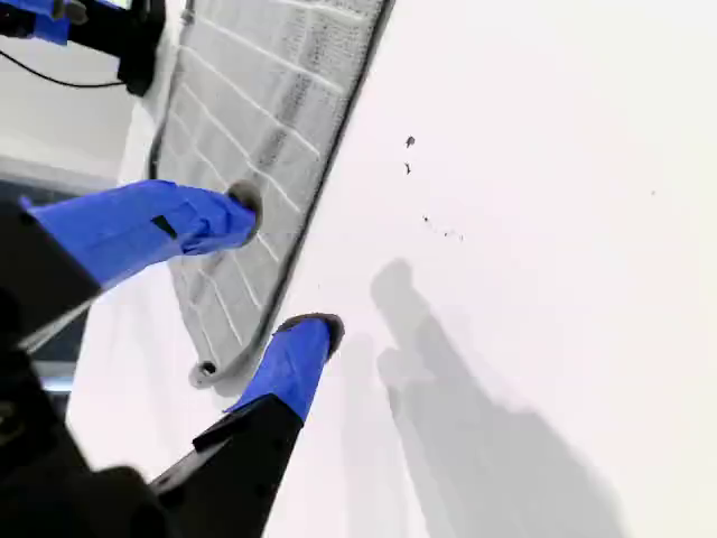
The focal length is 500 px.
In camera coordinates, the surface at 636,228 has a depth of 0.094 meters.
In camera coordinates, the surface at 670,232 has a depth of 0.090 meters.
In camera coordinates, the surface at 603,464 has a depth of 0.096 meters.
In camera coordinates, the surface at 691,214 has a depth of 0.087 meters.
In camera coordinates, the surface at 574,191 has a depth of 0.105 meters.
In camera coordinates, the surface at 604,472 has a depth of 0.096 meters.
